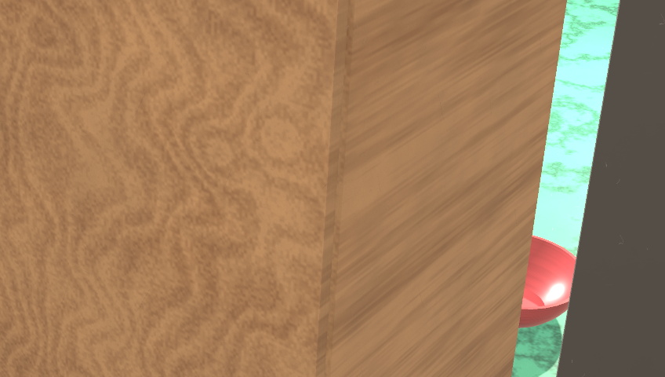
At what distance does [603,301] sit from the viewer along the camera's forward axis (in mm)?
741

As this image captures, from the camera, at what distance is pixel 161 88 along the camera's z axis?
64.1cm

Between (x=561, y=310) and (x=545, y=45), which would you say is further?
(x=561, y=310)

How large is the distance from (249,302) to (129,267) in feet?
0.272

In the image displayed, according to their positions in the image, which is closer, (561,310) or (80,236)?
(80,236)

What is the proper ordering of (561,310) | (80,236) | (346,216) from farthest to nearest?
(561,310) → (80,236) → (346,216)

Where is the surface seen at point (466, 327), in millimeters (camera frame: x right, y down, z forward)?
(83, 87, 802)

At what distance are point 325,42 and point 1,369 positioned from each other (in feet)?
1.195

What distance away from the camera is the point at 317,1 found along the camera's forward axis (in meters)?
0.566

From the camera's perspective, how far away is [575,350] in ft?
2.491

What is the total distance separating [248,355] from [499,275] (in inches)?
8.38

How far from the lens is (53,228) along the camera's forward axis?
2.397 ft

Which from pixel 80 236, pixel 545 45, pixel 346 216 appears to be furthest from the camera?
pixel 545 45

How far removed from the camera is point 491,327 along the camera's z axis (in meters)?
0.839

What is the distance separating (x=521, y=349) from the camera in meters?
0.977

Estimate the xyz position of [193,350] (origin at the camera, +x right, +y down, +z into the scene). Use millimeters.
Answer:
(-76, 88, 701)

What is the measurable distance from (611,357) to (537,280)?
0.955 feet

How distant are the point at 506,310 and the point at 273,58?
1.084 ft

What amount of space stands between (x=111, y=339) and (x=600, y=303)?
281mm

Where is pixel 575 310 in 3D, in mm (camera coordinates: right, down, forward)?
(141, 71, 747)

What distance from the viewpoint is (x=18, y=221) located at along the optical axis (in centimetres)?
74.7

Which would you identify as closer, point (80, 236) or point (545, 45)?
point (80, 236)

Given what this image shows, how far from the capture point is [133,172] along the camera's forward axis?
2.215 feet
